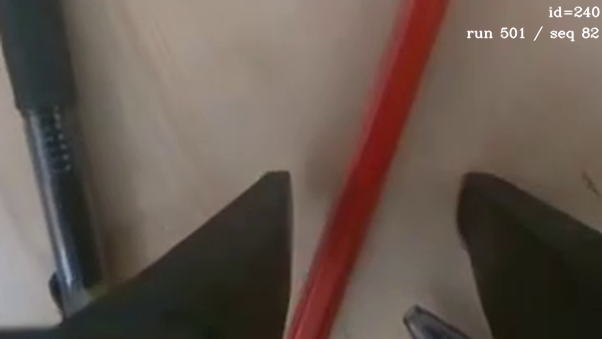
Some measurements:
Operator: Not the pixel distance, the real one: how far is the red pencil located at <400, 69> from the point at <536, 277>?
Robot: about 3.5 centimetres
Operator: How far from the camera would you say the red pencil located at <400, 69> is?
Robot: about 9.1 centimetres
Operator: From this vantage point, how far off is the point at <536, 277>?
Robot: about 7.6 centimetres
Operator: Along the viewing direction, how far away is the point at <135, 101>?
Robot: about 10.4 centimetres
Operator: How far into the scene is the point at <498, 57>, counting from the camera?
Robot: about 9.0 centimetres
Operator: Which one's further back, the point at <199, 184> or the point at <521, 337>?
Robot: the point at <199, 184>
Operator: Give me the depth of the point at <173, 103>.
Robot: about 10.3 centimetres
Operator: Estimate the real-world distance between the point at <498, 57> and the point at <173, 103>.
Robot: about 5.3 centimetres
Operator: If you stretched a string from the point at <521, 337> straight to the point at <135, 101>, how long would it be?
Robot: about 7.0 centimetres
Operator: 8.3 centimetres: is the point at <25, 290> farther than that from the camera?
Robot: yes
